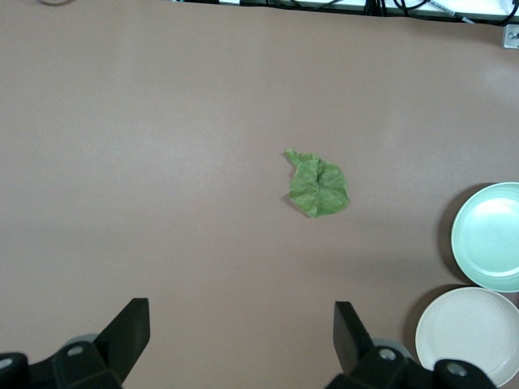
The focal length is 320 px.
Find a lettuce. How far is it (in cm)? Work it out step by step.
Location: (317, 185)
Edge pixels: (315, 155), (320, 216)
Span in the image = sqrt((320 - 315)^2 + (216 - 155)^2) = 61 px
Actual span ≈ 11.3 cm
Distance from the camera = focal length * actual span / span in the image = 320 * 11.3 / 61 = 59.3 cm
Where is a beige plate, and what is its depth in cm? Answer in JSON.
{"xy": [470, 335], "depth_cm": 58.0}
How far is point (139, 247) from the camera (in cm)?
60.5
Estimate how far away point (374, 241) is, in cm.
58.7
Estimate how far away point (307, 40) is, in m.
0.575
